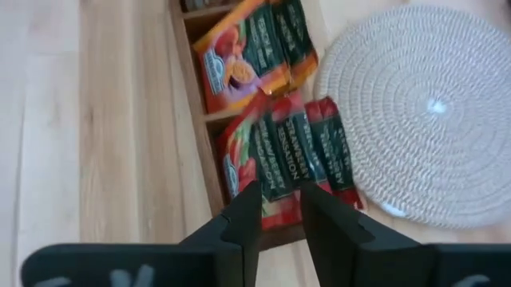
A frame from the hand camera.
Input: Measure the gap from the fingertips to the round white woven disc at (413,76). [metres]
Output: Something like 0.183 metres.
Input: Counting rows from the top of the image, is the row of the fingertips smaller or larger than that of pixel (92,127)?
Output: The row number is larger for the fingertips.
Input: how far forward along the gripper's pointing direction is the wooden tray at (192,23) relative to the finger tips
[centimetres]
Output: The wooden tray at (192,23): 10.5 centimetres.
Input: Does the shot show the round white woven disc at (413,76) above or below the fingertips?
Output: In the shot, the round white woven disc at (413,76) is above the fingertips.
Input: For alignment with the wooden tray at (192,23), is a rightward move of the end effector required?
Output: Nope.
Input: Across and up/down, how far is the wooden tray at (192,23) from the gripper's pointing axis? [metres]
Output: It's 0.055 metres left and 0.073 metres up in the gripper's frame.
